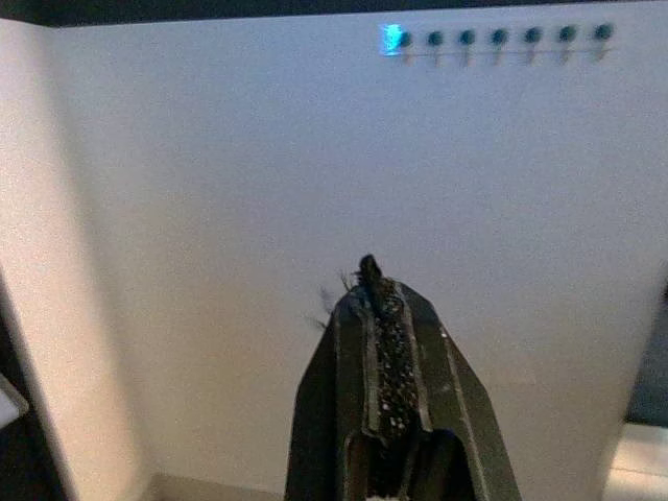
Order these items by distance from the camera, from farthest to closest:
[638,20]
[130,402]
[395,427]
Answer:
[130,402], [638,20], [395,427]

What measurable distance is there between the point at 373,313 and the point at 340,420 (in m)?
0.026

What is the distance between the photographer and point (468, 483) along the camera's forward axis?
65 mm

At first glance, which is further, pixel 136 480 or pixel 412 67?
pixel 136 480

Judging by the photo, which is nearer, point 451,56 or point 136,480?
point 451,56

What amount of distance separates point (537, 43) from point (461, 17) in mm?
87

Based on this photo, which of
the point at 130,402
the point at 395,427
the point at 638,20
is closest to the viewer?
the point at 395,427

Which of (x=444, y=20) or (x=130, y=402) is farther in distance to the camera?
(x=130, y=402)

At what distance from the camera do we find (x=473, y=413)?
70mm

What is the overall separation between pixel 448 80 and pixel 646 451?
2.242 ft

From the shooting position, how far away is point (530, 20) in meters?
0.458

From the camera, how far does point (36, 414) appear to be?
623 millimetres

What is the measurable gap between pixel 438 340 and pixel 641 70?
0.530m

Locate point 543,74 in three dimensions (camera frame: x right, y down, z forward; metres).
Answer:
(0.235, -0.192, 0.473)

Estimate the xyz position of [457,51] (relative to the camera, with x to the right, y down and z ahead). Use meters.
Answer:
(0.141, -0.221, 0.481)

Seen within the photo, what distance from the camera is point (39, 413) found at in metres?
0.626

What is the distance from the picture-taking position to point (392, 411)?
7.2 cm

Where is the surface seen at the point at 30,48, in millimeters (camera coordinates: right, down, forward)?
(-401, -260, 558)

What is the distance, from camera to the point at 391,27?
486 mm

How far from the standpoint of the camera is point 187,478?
2.732 feet

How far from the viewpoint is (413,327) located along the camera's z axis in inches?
3.25
